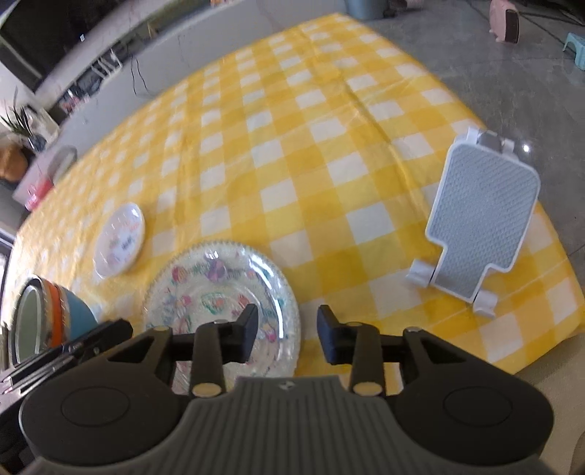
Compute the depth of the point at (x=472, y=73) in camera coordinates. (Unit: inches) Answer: approximately 27.5 inches
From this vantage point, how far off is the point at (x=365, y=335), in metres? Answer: approximately 0.088 metres
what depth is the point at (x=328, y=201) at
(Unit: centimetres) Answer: approximately 21.9 centimetres
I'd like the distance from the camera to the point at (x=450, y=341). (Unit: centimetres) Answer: approximately 14.8 centimetres
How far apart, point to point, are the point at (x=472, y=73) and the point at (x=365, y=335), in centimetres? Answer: approximately 113.4 centimetres
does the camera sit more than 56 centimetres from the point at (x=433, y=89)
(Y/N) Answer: N
